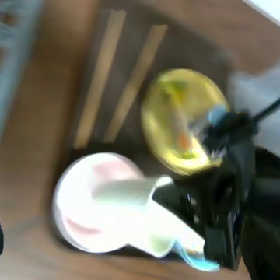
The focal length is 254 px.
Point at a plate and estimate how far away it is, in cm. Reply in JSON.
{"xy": [168, 101], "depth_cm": 42.8}
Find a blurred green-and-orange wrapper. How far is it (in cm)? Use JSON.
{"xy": [181, 136], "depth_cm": 43.2}
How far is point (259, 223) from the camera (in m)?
0.087
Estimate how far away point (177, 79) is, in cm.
43.5
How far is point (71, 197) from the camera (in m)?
0.332
